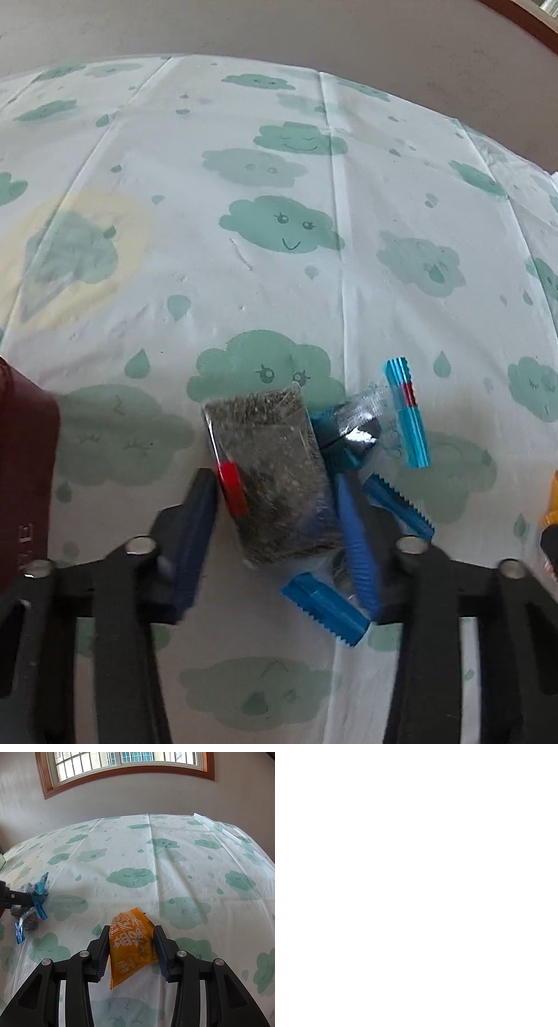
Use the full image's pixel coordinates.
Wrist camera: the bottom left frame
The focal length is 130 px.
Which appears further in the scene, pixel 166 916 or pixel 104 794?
pixel 104 794

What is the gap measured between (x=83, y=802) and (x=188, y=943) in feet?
4.129

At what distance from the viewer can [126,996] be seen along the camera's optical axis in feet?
0.282

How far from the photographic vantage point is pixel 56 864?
24.1 cm

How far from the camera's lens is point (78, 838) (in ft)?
1.056

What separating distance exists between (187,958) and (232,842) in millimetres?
343

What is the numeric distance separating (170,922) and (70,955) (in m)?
0.114

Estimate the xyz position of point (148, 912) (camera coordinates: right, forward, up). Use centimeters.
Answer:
(1.2, 14.6, -2.7)

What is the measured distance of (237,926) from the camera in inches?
4.71

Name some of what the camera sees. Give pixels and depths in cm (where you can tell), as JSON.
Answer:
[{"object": "wood-framed window", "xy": [125, 764]}, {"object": "orange snack packet", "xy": [131, 942], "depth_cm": 9.2}]

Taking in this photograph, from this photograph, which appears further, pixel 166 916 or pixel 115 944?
pixel 166 916

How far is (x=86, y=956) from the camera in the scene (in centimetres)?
7.0

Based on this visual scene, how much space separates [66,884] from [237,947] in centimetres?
25.4

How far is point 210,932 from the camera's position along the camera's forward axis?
0.121 m

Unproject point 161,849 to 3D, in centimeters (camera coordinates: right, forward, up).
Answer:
(4.6, 23.7, 7.6)

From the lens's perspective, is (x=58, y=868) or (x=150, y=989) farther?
(x=58, y=868)

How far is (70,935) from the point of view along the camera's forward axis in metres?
0.130

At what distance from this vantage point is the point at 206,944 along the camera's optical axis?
0.112m
